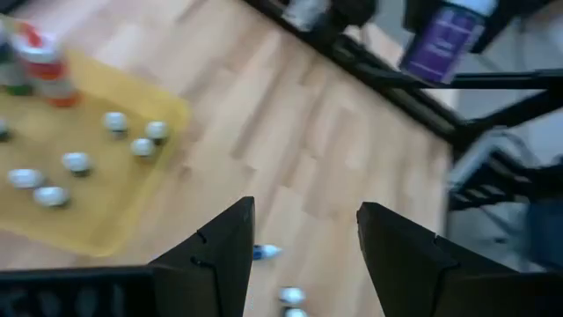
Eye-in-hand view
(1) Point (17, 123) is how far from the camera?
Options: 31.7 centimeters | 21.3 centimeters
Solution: 31.7 centimeters
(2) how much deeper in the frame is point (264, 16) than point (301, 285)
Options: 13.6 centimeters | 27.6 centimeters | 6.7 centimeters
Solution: 13.6 centimeters
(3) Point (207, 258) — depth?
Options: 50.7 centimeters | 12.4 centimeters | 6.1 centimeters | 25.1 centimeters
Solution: 6.1 centimeters
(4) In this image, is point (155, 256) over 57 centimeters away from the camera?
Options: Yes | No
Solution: No
